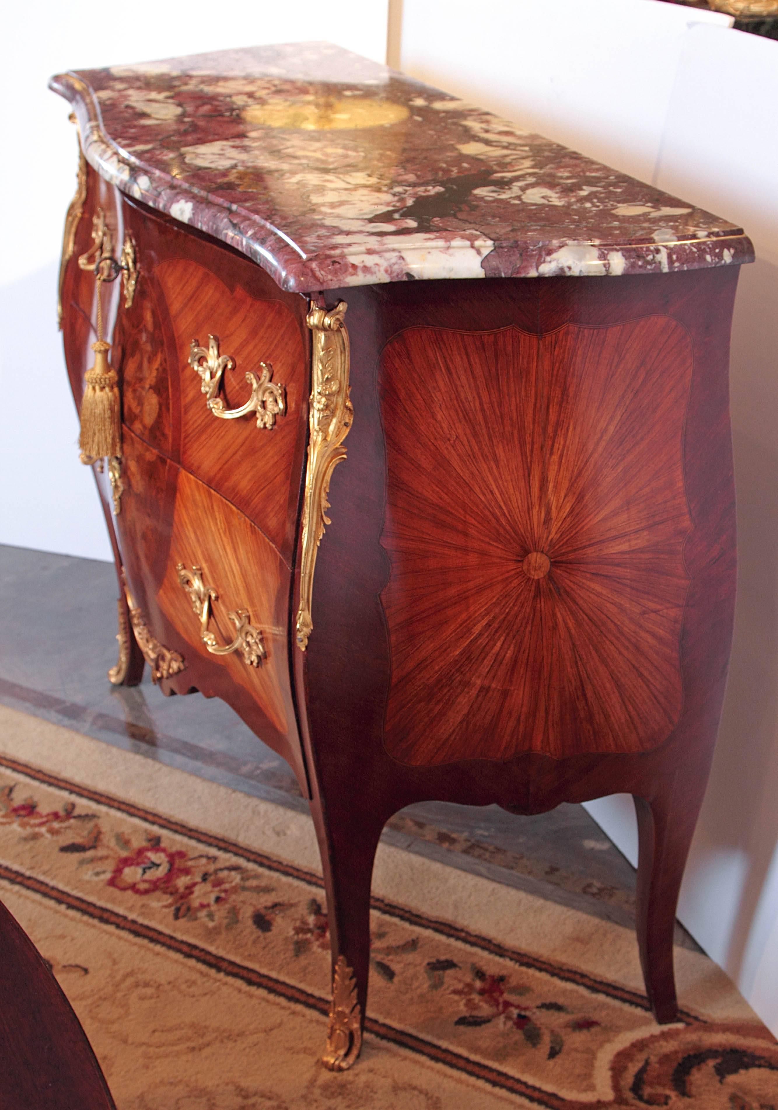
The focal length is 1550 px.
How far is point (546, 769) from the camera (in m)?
1.88
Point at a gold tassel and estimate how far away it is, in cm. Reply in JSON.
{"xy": [100, 410], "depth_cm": 219.3}
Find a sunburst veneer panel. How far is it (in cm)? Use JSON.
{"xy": [534, 539], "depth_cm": 173.9}
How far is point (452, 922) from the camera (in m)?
2.31
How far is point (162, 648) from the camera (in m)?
2.32
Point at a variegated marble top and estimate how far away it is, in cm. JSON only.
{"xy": [373, 176], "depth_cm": 179.1}
